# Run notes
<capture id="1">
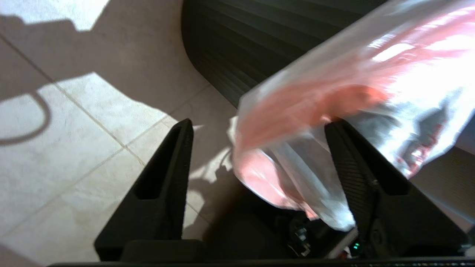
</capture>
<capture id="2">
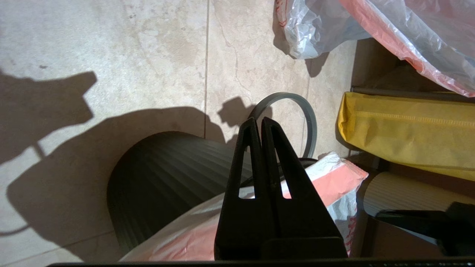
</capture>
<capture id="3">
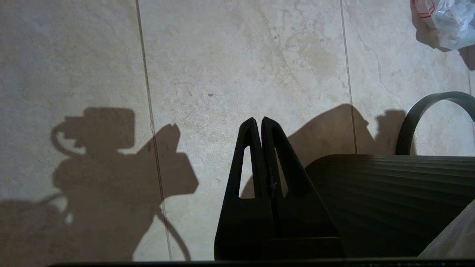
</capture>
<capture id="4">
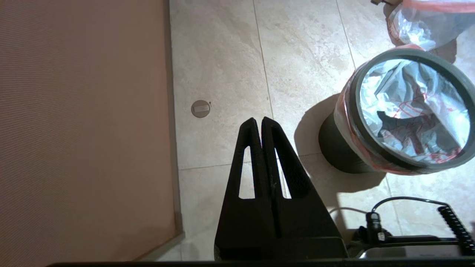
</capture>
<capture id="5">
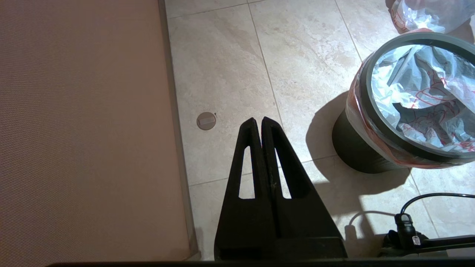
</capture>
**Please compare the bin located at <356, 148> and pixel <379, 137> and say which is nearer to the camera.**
pixel <379, 137>

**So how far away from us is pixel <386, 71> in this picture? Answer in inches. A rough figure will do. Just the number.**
18

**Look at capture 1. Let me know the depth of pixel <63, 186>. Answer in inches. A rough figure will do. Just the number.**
13

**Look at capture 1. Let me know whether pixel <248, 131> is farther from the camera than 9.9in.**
no

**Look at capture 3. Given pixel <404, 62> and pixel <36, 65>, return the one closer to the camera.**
pixel <36, 65>

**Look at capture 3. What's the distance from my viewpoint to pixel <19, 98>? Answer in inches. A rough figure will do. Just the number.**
10

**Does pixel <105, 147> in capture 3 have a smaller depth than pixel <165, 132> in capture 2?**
yes

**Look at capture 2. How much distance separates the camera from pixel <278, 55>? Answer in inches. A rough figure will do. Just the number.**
20

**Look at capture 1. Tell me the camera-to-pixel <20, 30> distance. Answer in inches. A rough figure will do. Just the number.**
9

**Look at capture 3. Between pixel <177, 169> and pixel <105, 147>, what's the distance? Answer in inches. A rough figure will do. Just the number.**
3

